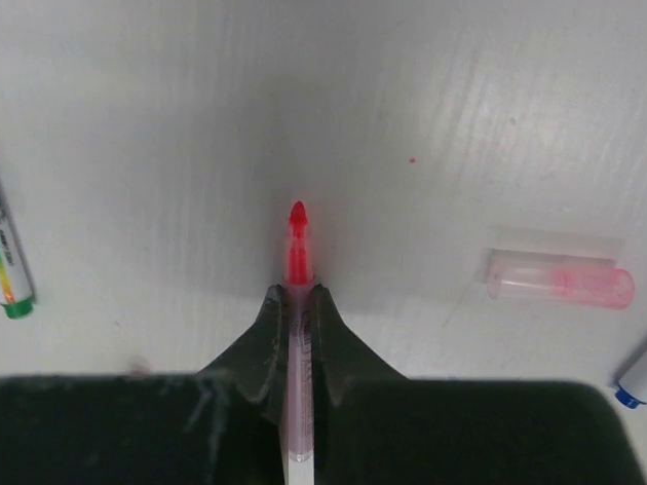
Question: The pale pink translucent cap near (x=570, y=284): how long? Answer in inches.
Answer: Roughly 1.8 in at its longest.

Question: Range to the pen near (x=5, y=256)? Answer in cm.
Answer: 15.3 cm.

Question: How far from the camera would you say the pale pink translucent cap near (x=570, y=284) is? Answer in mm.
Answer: I'd estimate 139 mm.

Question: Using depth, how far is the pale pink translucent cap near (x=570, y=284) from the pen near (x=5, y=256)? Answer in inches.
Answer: ~7.4 in

